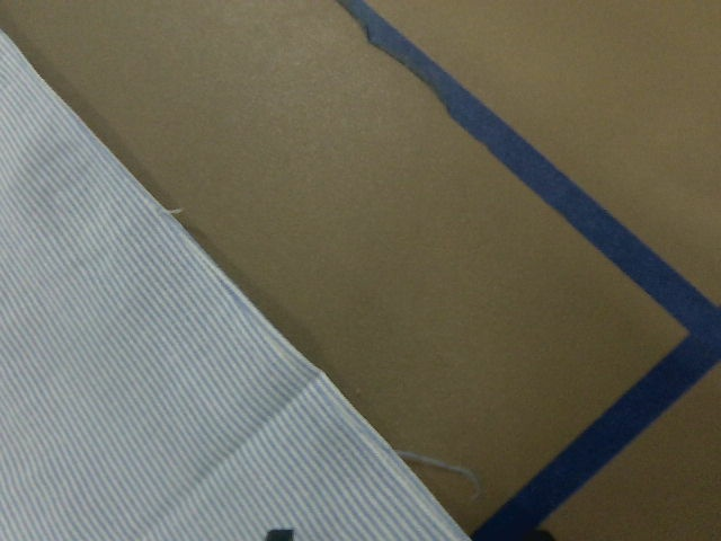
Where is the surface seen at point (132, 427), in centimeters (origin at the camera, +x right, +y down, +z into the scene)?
(-7.6, 5.3, 17.2)

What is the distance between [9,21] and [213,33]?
0.103 meters

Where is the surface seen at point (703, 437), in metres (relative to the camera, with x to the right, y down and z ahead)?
(0.089, 0.044, 0.135)

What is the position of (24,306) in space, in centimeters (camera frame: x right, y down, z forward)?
(-12.6, 1.4, 19.3)

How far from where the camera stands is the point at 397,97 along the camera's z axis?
0.173m

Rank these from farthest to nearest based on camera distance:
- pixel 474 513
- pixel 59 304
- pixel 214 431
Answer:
pixel 59 304
pixel 214 431
pixel 474 513

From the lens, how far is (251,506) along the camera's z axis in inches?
6.14

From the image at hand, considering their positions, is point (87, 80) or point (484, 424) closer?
point (484, 424)

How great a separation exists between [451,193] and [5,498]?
0.603 ft

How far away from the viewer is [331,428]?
156mm

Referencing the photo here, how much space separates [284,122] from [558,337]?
0.374ft

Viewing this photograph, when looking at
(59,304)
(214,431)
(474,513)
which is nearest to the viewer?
(474,513)

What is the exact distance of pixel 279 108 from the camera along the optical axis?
183 mm

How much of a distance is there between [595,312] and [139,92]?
0.588 ft

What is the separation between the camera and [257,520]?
6.08 inches

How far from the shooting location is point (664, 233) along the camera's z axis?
14.6cm

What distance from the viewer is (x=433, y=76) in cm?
17.1

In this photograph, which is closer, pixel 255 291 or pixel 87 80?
pixel 255 291

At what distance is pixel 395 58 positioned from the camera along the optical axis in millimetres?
176

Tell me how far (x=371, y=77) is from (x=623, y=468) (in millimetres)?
141

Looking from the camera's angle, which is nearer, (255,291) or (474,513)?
(474,513)

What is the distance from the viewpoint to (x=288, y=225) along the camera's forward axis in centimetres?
17.4
